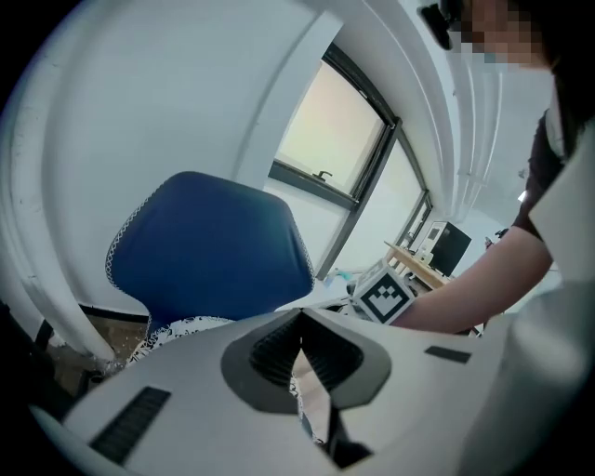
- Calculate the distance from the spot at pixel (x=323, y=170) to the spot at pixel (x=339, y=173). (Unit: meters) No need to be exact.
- approx. 0.15 m
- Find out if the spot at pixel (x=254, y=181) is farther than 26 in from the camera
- no
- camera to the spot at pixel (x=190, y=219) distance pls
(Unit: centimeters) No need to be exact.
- approx. 22 cm
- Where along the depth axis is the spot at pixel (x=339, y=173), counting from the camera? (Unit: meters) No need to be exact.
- approx. 0.95 m
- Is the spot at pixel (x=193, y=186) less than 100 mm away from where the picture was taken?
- no
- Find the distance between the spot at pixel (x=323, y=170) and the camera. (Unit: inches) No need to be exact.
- approx. 35 in
